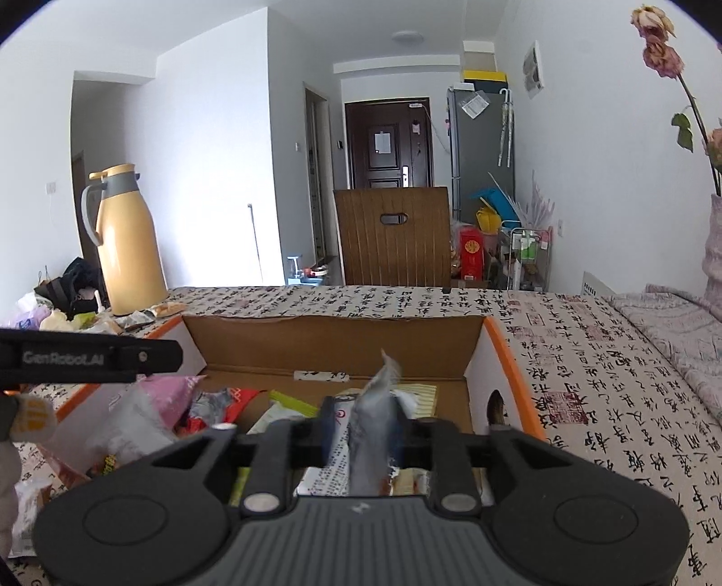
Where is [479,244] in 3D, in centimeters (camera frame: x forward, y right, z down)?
(162.4, 59.9, -42.2)

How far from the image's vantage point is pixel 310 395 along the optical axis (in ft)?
1.017

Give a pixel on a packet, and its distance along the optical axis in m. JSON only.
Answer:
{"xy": [370, 433], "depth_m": 0.109}

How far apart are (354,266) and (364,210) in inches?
7.37

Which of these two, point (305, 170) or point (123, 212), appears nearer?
point (123, 212)

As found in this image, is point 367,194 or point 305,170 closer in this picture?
point 367,194

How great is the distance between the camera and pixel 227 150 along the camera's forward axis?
2.384 meters

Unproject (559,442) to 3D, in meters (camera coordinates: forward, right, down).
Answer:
(0.222, 0.156, 0.092)

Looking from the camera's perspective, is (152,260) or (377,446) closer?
(377,446)

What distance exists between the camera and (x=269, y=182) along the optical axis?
2455mm

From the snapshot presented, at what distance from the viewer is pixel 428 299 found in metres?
0.530

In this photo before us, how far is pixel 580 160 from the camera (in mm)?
1124

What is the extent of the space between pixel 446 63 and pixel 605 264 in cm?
371.8

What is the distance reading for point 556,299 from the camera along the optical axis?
0.505 metres

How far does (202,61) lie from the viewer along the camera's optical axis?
2042 mm

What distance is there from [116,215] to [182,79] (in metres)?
2.901

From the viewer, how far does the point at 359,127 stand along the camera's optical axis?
158.57 inches

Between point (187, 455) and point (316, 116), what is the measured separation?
4186 mm
